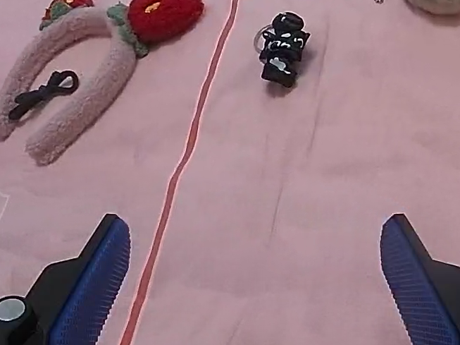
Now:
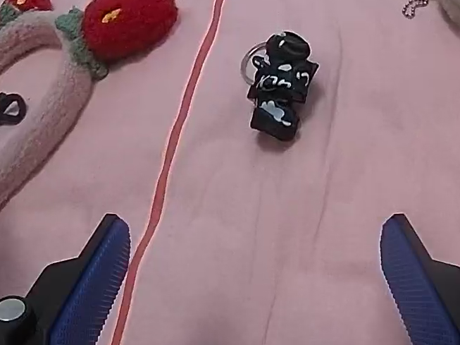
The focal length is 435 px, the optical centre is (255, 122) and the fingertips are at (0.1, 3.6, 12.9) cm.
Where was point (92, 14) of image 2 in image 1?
[136, 6]
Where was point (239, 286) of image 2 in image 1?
[255, 186]
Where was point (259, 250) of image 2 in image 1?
[269, 158]
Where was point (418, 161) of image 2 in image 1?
[384, 97]
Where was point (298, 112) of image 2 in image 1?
[296, 68]
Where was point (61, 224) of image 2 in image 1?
[113, 164]
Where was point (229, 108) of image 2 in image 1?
[245, 68]
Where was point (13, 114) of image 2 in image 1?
[67, 86]
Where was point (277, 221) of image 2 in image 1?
[282, 140]
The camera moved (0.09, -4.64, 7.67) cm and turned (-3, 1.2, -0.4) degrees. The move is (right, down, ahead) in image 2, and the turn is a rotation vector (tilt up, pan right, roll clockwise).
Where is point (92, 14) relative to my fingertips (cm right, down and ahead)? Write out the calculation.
In image 1: (136, 6)
Lens distortion: too large to triangulate
Estimated depth ≈ 27.0 cm
Right of the camera ≈ -10.9 cm
Down from the camera ≈ -7.2 cm
From the fingertips = (right, down, depth) - fingertips = (-10.9, -7.2, 27.0) - (0.1, 3.6, 12.9) = (-11.0, -10.8, 14.1) cm
Is that point where the fingertips would close? no
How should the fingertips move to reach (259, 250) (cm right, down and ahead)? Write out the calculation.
In image 1: (269, 158)
Lens distortion: small
Without the rotation = (269, 158) rotated by (3, -1.2, 0.4) degrees = (260, 135)
Shift in y = 135 - 250 = -115 px
Pixels from centre = 135 - 122 = 13 px
Depth = (focal length * move down - pixels from centre * move ahead) / shift = (435 * (-4.64) - 13 * 7.67) / (-115) = (-2018.4 - 99.71) / (-115) = -2118.11 / (-115) = 18.4 cm
Right of the camera ≈ 0.2 cm
Down from the camera ≈ 5.6 cm
From the fingertips = (right, down, depth) - fingertips = (0.2, 5.6, 18.4) - (0.1, 3.6, 12.9) = (0.1, 2.0, 5.5) cm
Is that point where the fingertips would close? no
